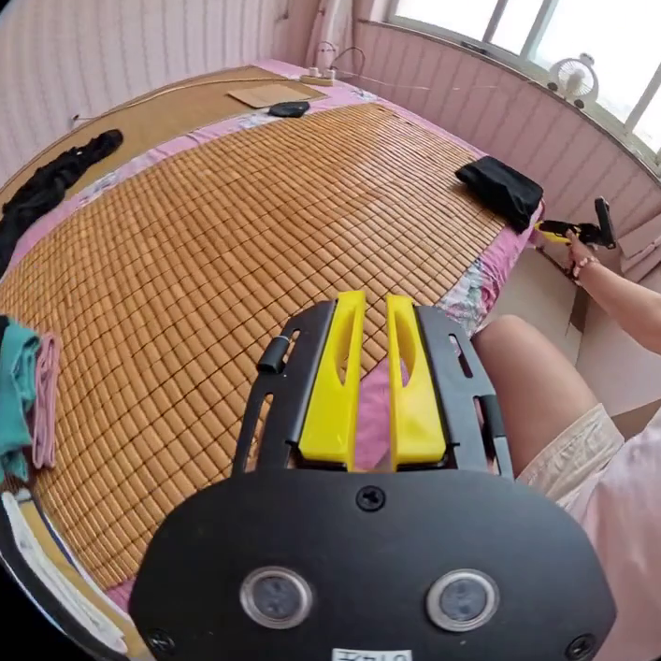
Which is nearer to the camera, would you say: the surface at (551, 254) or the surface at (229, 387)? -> the surface at (229, 387)
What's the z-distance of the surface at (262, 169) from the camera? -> 60.9 cm
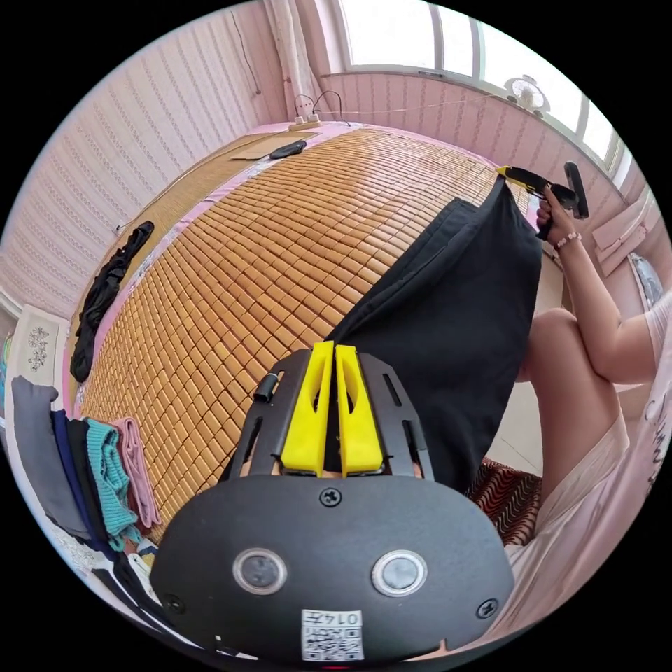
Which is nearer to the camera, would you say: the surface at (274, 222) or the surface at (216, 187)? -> the surface at (274, 222)
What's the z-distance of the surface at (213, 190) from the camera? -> 53.4 cm
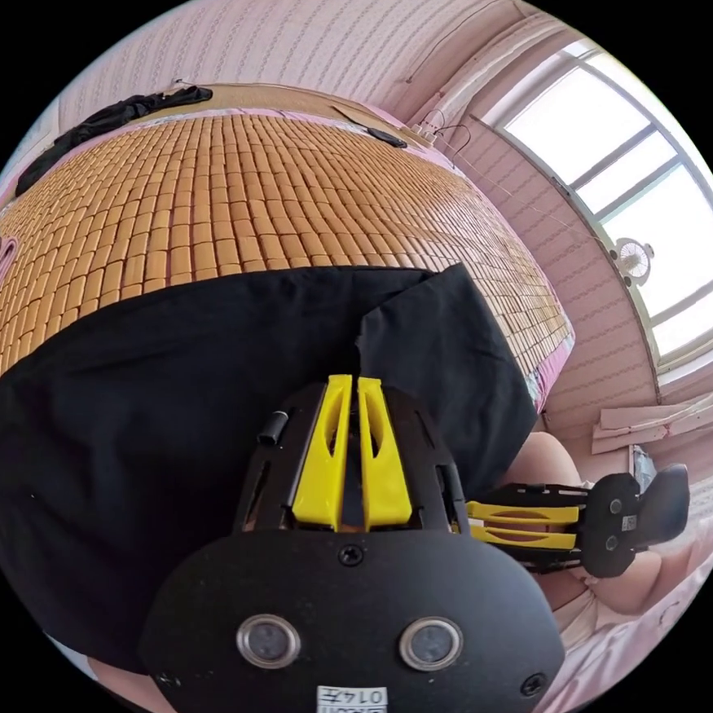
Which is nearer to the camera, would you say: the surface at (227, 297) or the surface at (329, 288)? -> the surface at (227, 297)
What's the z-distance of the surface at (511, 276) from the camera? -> 48.7 cm
